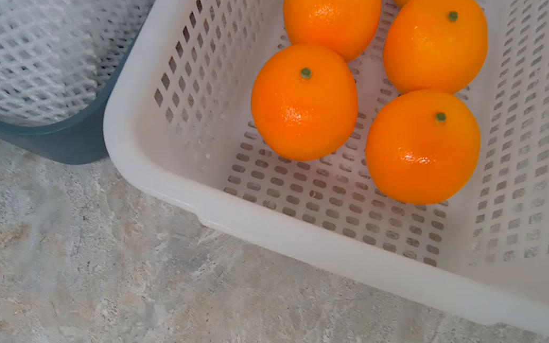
[INFO] pixel x=255, y=169 depth estimate: 11 in
[INFO] depth reading for pixel x=282, y=222: 7 in
[INFO] closer: pixel x=209, y=229 or pixel x=151, y=144: pixel x=151, y=144
[INFO] depth at pixel x=320, y=102: 10 in
[INFO] pixel x=46, y=79 z-depth: 9 in
[INFO] range to pixel x=376, y=322: 10 in
